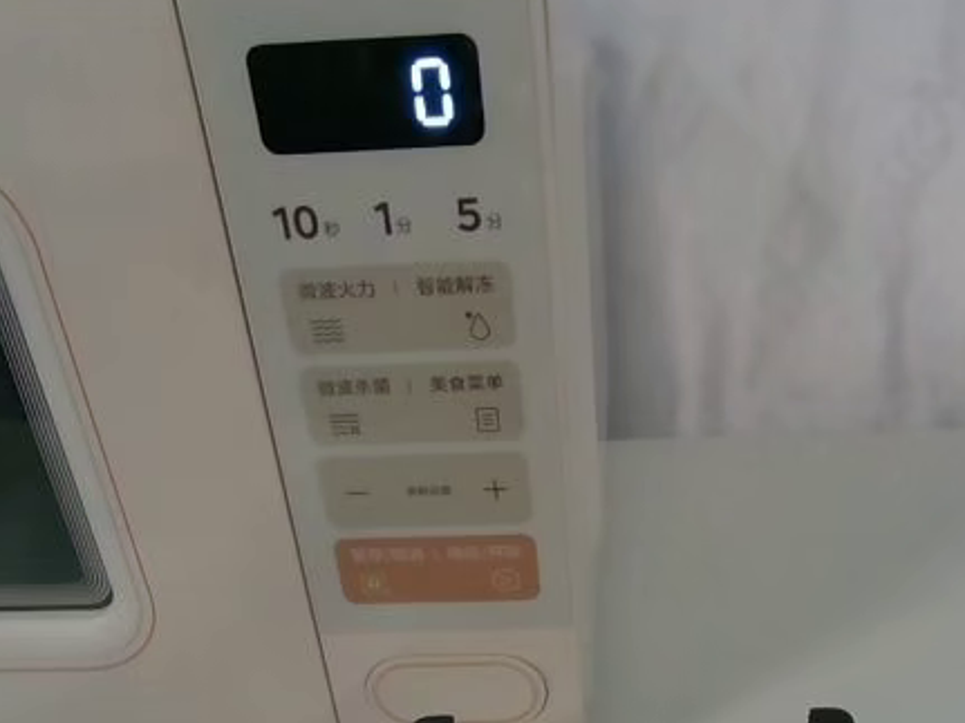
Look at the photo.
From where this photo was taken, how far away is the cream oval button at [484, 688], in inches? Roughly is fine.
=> 11 in
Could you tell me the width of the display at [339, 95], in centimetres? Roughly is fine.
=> 2 cm
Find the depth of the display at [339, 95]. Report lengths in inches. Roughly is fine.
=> 8 in
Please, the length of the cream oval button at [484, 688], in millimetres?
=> 56 mm
